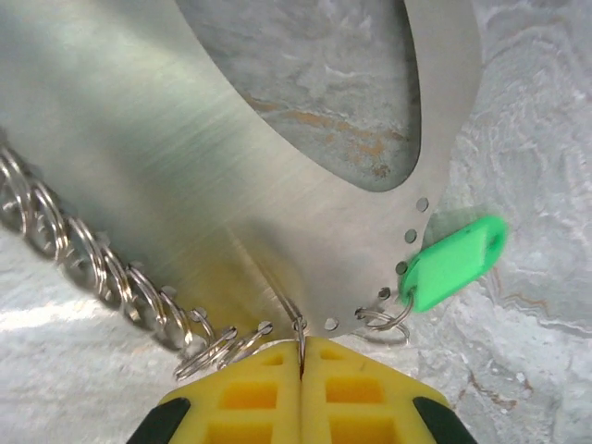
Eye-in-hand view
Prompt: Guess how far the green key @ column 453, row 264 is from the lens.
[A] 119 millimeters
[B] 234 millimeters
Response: [A] 119 millimeters

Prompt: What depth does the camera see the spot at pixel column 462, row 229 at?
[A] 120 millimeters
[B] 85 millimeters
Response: [A] 120 millimeters

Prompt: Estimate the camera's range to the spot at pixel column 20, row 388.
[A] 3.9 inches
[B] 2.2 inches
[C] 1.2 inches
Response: [A] 3.9 inches

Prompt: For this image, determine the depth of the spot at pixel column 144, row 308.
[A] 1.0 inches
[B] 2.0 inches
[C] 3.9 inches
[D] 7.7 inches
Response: [C] 3.9 inches

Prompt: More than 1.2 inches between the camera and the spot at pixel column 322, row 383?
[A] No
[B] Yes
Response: [B] Yes

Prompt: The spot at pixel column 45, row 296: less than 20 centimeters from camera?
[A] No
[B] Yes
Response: [B] Yes

